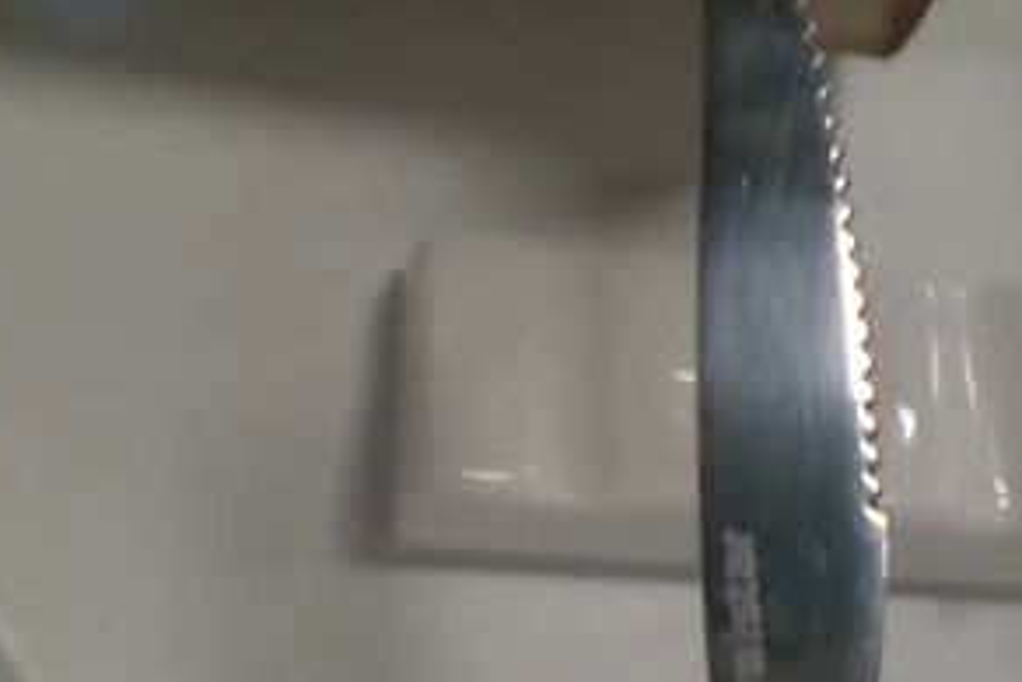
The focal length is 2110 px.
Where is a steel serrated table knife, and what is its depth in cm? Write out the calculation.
Pixel: (792, 487)
Opposite edges: (703, 462), (874, 459)
Span in the image = sqrt((874 - 703)**2 + (462 - 459)**2) = 171 px
Physical span ~ 1.4 cm
Distance = focal length * physical span / span in the image = 2110 * 1.4 / 171 = 17.3 cm
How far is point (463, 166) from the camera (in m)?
0.313
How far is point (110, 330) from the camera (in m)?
0.300
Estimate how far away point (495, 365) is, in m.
0.286
